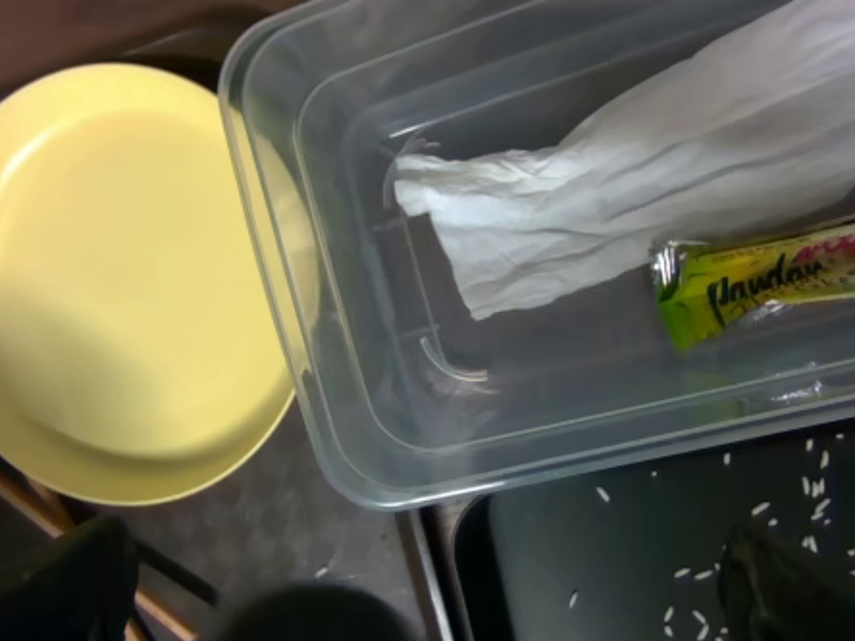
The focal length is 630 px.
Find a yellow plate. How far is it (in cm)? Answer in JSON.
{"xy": [99, 316], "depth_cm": 28.4}
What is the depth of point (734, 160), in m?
0.22
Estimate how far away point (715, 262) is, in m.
0.22
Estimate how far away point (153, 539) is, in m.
0.29
